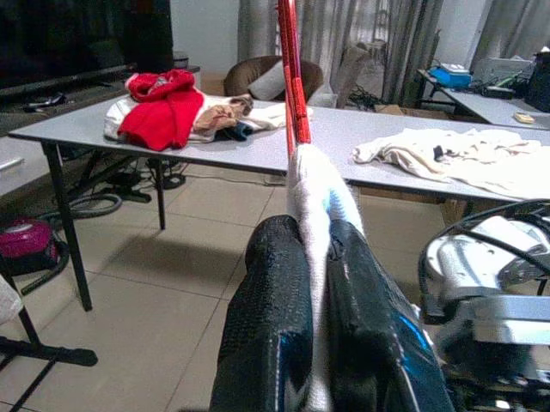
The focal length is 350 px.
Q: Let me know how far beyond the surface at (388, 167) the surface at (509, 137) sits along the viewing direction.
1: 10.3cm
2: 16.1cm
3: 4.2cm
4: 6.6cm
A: 2: 16.1cm
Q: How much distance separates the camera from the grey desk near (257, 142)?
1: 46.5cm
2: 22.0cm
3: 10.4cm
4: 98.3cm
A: 4: 98.3cm
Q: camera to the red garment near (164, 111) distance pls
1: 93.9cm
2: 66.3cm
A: 1: 93.9cm
